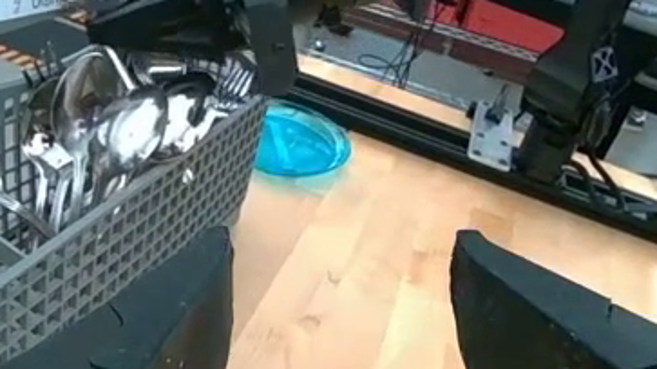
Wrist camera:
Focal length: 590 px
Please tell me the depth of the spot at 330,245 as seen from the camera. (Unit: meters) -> 0.523
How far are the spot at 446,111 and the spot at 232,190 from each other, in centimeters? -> 44.2
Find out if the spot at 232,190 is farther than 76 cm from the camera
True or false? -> false
